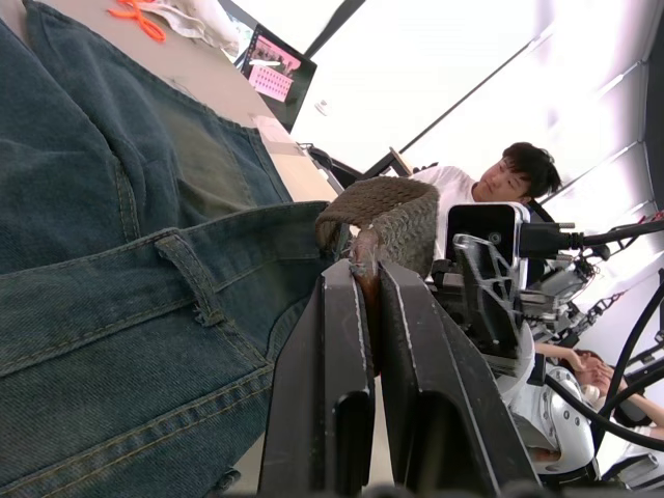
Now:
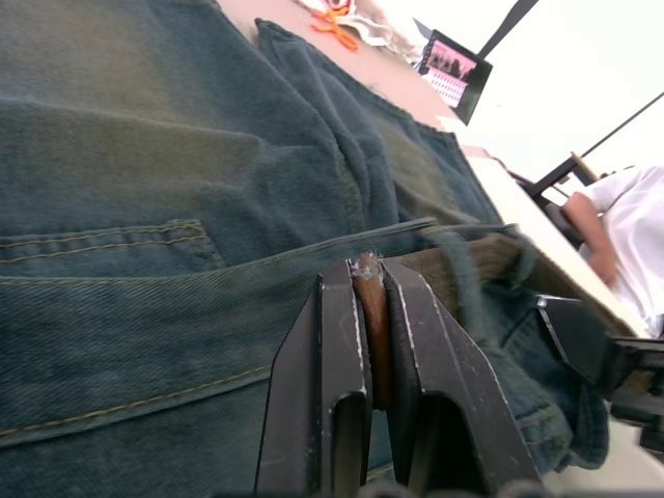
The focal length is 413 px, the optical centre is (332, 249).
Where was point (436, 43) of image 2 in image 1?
[259, 38]
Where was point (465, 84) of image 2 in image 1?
[291, 80]
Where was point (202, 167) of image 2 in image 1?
out of view
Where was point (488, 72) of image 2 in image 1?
[313, 70]
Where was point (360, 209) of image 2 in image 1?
[135, 212]
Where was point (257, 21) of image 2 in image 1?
[26, 3]
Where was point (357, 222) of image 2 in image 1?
[131, 225]
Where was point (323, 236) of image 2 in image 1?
[87, 240]
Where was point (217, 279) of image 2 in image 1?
out of view
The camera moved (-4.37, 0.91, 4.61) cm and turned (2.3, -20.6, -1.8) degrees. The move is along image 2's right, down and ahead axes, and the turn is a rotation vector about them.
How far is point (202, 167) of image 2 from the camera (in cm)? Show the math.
Same point in image 1: out of view, so can't triangulate
Depth by eye ≈ 19.5 cm
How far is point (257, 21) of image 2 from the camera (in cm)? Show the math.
Same point in image 1: (26, 3)
Lens distortion: small
Without the rotation = (26, 3) rotated by (-2.3, 20.6, 1.8) degrees = (223, 56)
Shift in y = 56 - 21 = 35 px
Pixels from centre = 56 - 249 = -193 px
Depth = (focal length · move down - pixels from centre · move ahead) / shift = (413 · 0.91 - (-193) · 4.61) / 35 = (375.83 - (-889.73)) / 35 = 1265.56 / 35 = 36.2 cm
